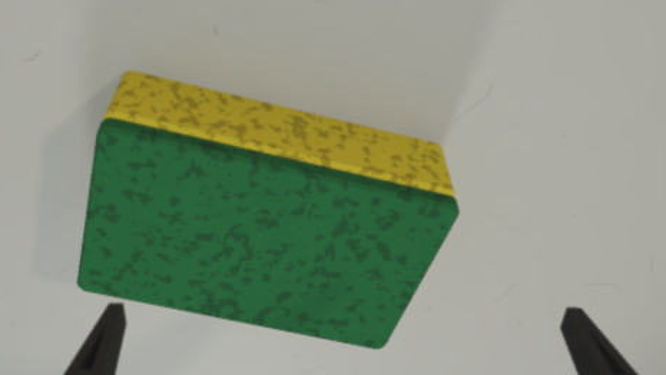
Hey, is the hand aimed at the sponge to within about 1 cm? No
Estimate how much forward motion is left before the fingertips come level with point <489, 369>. 8.4 cm
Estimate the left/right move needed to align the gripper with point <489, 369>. Right: 7.2 cm
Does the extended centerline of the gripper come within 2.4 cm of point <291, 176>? Yes
